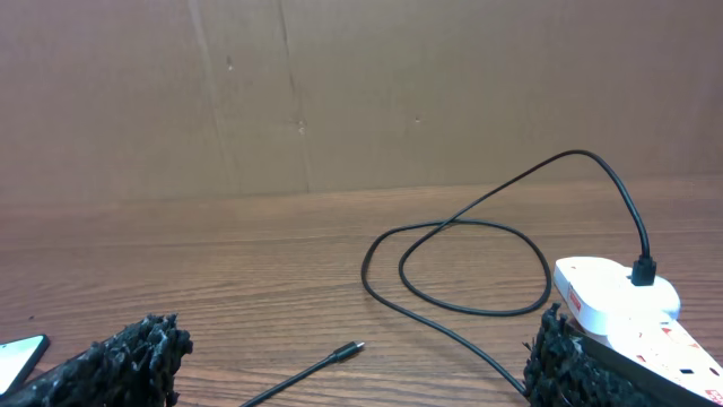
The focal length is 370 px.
Input: If you spun the picture half a turn, which of the phone at [20, 352] or the connector at [644, 266] would sit lower in the frame?
A: the connector
B: the phone
Output: A
Input: Filling the blank in 'the phone at [20, 352] is to the ___ of the connector at [644, 266]', which word makes it false, left or right?
A: left
B: right
Output: B
Input: Scanning the photo from left to right, which object comes up first: the phone at [20, 352] or the connector at [644, 266]?
A: the connector
B: the phone
Output: B
